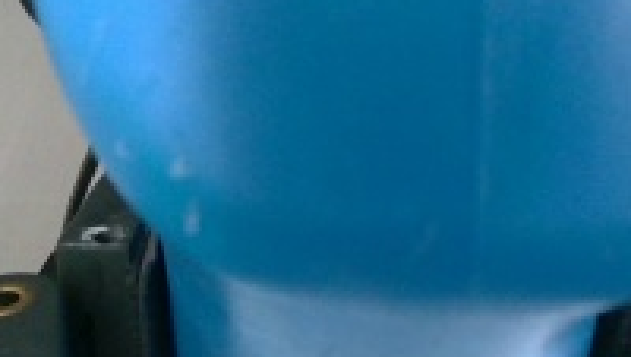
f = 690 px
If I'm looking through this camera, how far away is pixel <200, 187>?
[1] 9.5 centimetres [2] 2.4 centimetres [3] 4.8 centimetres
3
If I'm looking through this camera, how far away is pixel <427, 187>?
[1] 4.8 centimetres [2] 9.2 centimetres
1
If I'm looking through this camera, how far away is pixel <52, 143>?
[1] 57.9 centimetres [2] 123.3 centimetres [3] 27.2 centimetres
2
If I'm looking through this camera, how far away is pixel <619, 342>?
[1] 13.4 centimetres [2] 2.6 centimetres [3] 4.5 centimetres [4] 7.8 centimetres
4
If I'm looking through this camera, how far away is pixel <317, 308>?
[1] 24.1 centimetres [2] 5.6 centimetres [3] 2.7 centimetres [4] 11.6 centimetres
2
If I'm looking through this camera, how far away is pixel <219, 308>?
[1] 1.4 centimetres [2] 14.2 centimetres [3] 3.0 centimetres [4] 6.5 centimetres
4
